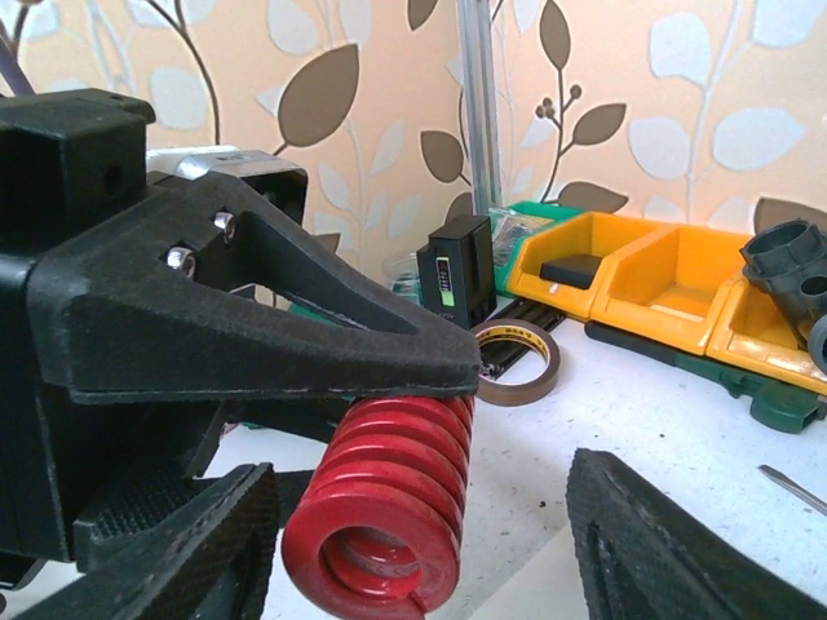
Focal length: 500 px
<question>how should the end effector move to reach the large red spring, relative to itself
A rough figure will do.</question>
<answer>1 centimetre to the left, 0 centimetres down, 1 centimetre back.</answer>
